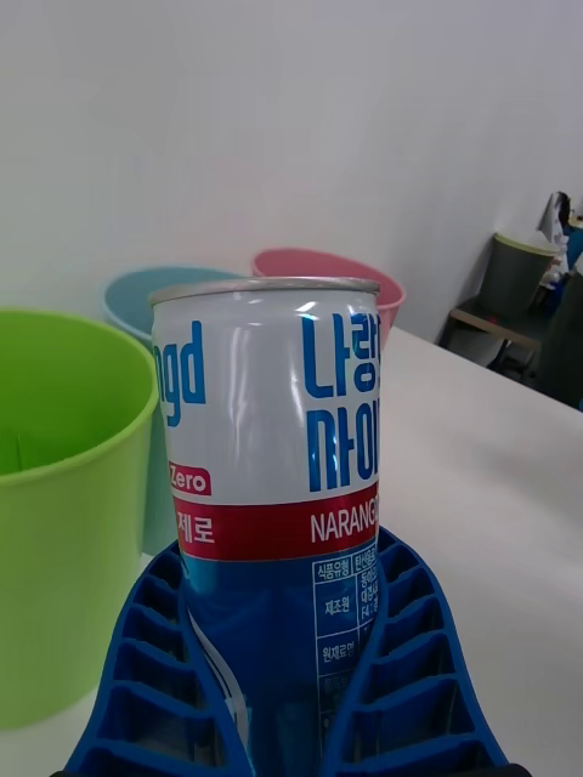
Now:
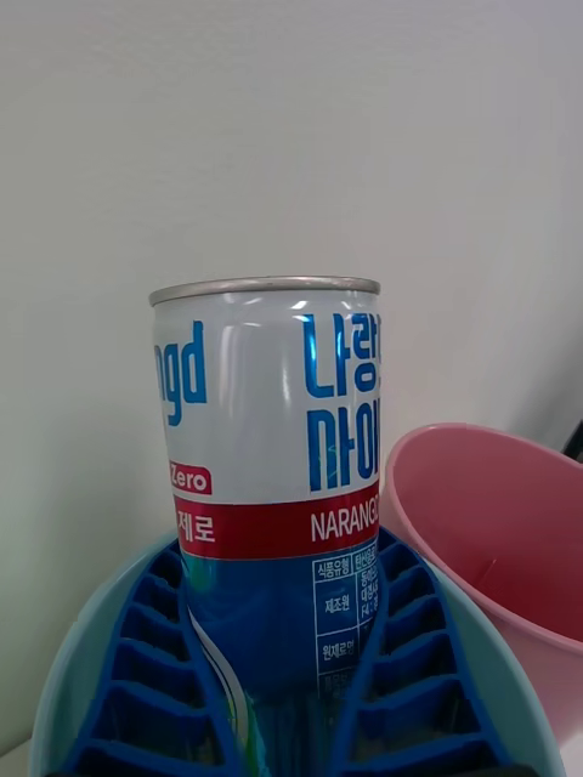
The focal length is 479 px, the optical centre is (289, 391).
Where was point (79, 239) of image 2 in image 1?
[74, 117]
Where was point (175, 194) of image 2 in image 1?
[119, 96]
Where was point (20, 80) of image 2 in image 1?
[47, 32]
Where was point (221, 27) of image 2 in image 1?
[136, 5]
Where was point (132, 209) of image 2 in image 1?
[99, 102]
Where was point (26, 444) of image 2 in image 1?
[50, 237]
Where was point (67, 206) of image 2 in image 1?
[68, 98]
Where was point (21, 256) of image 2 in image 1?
[48, 124]
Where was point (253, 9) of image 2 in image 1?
out of view
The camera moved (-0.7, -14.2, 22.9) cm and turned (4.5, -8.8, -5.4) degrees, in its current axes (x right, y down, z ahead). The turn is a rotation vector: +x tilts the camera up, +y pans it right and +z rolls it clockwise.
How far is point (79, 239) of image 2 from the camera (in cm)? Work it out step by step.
Same point in image 1: (74, 117)
Lens distortion: small
Corrected for the turn = (74, 117) rotated by (-4.5, 8.8, 5.4) degrees = (186, 163)
Shift in x = 186 - 79 = 107 px
Pixels from centre = 186 - 289 = -103 px
Depth = (focal length * move right - pixels from centre * move ahead) / shift = (479 * (-0.7) - (-103) * 22.9) / 107 = (-335.3 - (-2358.7)) / 107 = 2023.4 / 107 = 18.9 cm
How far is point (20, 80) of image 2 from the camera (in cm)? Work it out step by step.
Same point in image 1: (47, 32)
Lens distortion: small
Corrected for the turn = (47, 32) rotated by (-4.5, 8.8, 5.4) degrees = (172, 90)
Shift in x = 172 - 20 = 152 px
Pixels from centre = 172 - 289 = -117 px
Depth = (focal length * move right - pixels from centre * move ahead) / shift = (479 * (-0.7) - (-117) * 22.9) / 152 = (-335.3 - (-2679.3)) / 152 = 2344 / 152 = 15.4 cm
